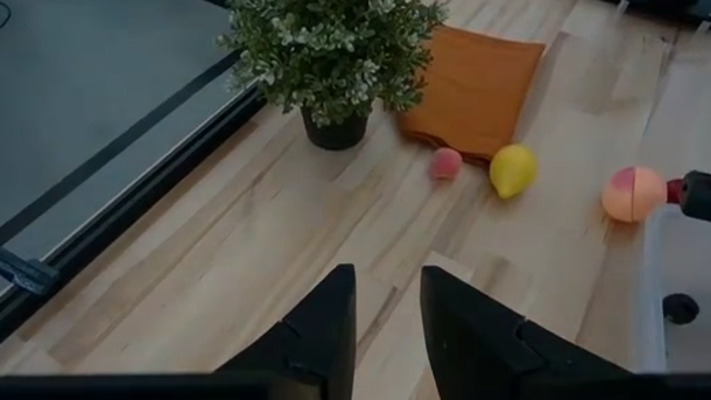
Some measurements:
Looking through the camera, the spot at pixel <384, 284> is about 15.0 inches away.
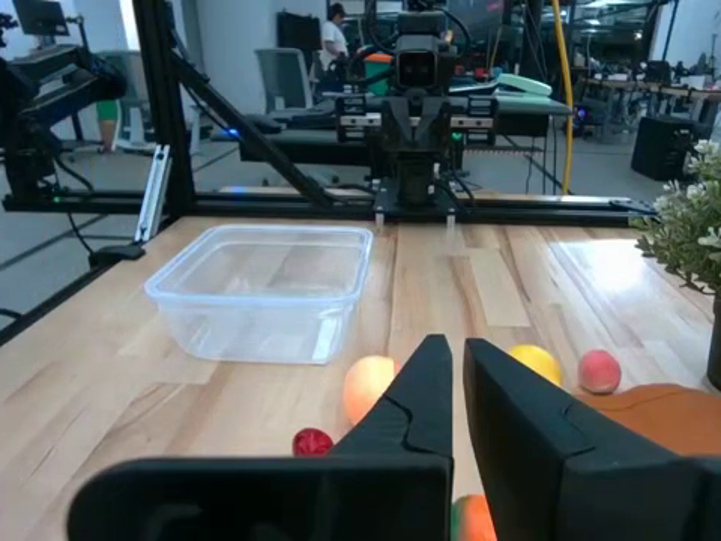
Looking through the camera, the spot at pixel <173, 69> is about 27.2 inches away.
